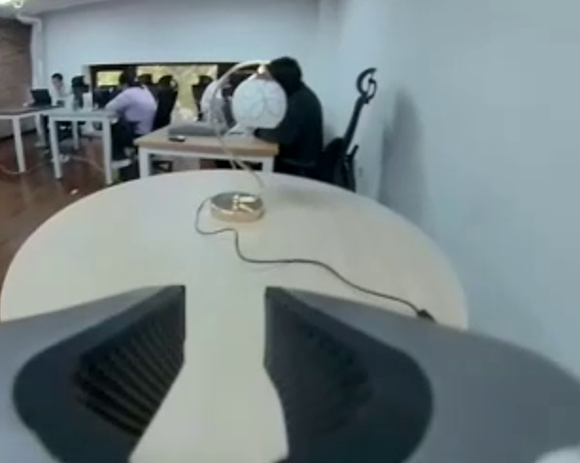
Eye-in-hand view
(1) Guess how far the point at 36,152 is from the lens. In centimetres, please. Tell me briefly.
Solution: The camera depth at the point at 36,152 is 310 cm.
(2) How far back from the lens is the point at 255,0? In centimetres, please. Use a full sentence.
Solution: The distance between the lens and the point at 255,0 is 311 cm.
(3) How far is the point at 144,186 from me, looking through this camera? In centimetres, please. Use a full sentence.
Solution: The point at 144,186 lies at roughly 84 cm from the camera.
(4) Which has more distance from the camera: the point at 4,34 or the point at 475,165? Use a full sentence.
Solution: Between the point at 4,34 and the point at 475,165, the one that lies farther from the camera is the point at 4,34.
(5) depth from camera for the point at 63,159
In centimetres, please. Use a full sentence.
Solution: The range from the camera to the point at 63,159 is 290 cm.
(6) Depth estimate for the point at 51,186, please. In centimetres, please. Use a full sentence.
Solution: The distance from the camera to the point at 51,186 comes out to 235 cm.
